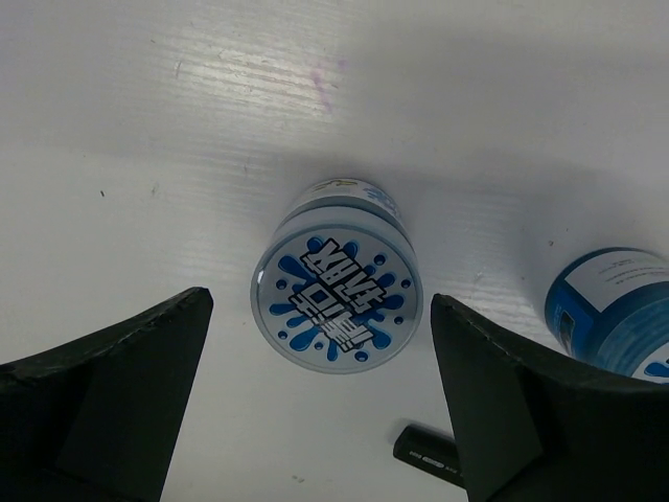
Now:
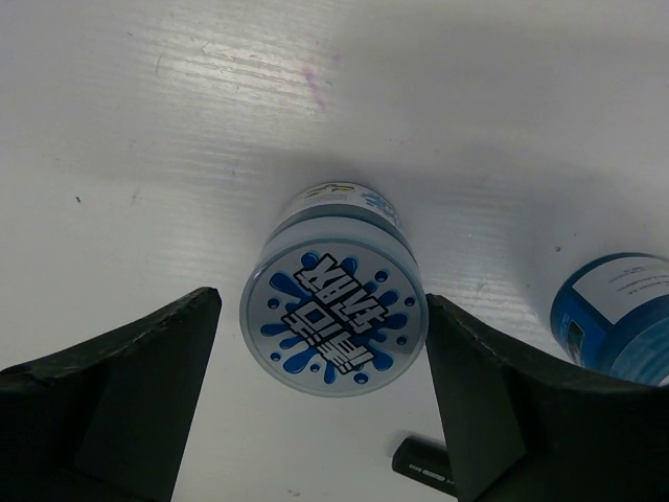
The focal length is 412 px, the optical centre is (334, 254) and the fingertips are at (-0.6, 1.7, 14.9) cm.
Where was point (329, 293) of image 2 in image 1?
[332, 275]
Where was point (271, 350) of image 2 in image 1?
[278, 329]
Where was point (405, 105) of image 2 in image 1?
[406, 107]
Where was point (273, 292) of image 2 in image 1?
[281, 273]
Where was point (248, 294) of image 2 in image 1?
[258, 275]
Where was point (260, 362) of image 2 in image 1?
[269, 340]
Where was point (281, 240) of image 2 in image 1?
[289, 226]
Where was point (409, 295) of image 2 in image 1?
[405, 277]
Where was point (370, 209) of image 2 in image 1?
[371, 201]
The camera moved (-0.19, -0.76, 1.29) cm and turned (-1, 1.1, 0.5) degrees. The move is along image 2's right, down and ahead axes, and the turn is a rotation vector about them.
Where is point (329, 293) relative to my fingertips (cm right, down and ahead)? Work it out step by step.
In image 1: (332, 275)
Lens distortion: small
With the camera's turn undone = (332, 275) rotated by (1, -1.1, -0.5) degrees = (324, 268)
Shift in y = 268 - 293 = -25 px
Pixels from centre = 268 - 254 = 14 px
Depth = (focal length × move down - pixels from centre × move ahead) / shift = (412 × (-0.76) - 14 × 1.29) / (-25) = (-313.12 - 18.06) / (-25) = -331.18 / (-25) = 13.2 cm
Right of the camera = (x - centre x) × depth / focal length = (329 - 334) × 13.2 / 412 = -0.2 cm
Down from the camera = (y - centre y) × depth / focal length = (293 - 254) × 13.2 / 412 = 1.2 cm
Offset = (right, down, depth) - fingertips = (-0.2, 1.2, 13.2) - (-0.6, 1.7, 14.9) = (0.4, -0.5, -1.7) cm
Between the fingers? maybe
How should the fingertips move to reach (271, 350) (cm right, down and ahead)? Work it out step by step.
In image 1: (278, 329)
Lens distortion: small
With the camera's turn undone = (278, 329) rotated by (1, -1.1, -0.5) degrees = (271, 322)
Shift in y = 322 - 350 = -28 px
Pixels from centre = 322 - 254 = 68 px
Depth = (focal length × move down - pixels from centre × move ahead) / shift = (412 × (-0.76) - 68 × 1.29) / (-28) = (-313.12 - 87.72) / (-28) = -400.84 / (-28) = 14.3 cm
Right of the camera = (x - centre x) × depth / focal length = (271 - 334) × 14.3 / 412 = -2.2 cm
Down from the camera = (y - centre y) × depth / focal length = (350 - 254) × 14.3 / 412 = 3.3 cm
Offset = (right, down, depth) - fingertips = (-2.2, 3.3, 14.3) - (-0.6, 1.7, 14.9) = (-1.6, 1.6, -0.6) cm
Between the fingers? yes
